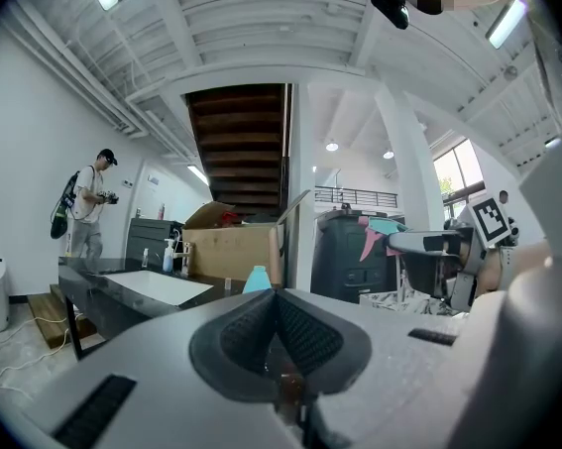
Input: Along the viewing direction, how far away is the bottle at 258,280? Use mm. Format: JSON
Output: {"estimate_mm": 313}
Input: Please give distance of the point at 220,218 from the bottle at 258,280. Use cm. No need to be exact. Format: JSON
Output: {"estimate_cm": 94}
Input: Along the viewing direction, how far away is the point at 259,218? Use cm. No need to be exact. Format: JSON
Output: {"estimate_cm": 166}
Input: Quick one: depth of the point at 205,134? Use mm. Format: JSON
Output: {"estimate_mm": 1826}
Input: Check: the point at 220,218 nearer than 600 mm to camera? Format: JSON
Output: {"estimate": false}
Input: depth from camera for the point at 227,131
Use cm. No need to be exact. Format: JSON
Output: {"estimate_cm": 180}
